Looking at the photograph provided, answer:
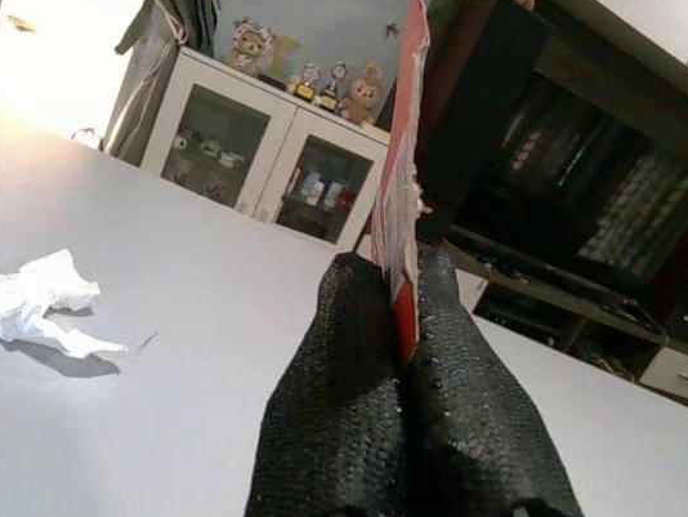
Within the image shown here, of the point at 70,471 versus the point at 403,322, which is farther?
the point at 70,471

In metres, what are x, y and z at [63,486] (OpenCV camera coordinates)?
(-0.124, 0.100, 0.231)

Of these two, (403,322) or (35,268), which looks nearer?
(403,322)

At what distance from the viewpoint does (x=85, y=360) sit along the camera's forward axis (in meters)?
0.31

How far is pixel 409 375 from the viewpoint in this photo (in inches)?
2.59

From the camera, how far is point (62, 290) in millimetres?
335

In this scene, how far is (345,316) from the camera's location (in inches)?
2.84

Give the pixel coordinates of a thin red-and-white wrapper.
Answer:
[400,191]

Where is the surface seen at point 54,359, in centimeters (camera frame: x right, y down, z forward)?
(-16.7, 5.8, 29.9)

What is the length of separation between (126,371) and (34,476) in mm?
92

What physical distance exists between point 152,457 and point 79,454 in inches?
1.36

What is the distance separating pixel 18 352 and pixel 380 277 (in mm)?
285

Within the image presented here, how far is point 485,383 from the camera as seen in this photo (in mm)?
64

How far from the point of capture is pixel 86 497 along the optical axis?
0.759ft

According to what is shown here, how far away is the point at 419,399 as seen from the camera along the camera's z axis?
63 mm

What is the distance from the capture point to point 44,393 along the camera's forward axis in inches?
10.77

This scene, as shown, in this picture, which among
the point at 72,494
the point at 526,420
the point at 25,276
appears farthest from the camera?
the point at 25,276
